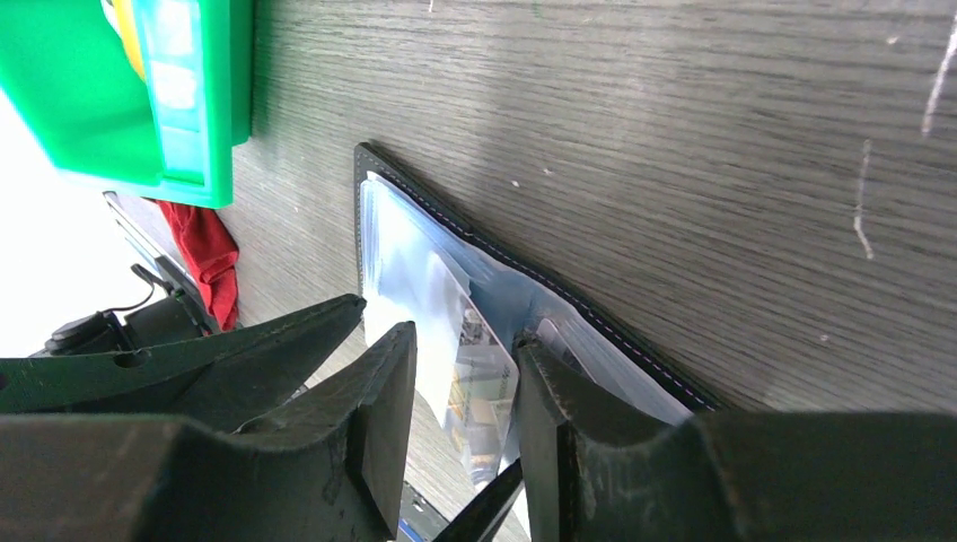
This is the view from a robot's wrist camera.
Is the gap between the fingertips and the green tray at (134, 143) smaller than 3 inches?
No.
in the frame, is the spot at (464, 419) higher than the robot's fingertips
No.
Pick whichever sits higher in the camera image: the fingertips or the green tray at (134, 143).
The green tray at (134, 143).
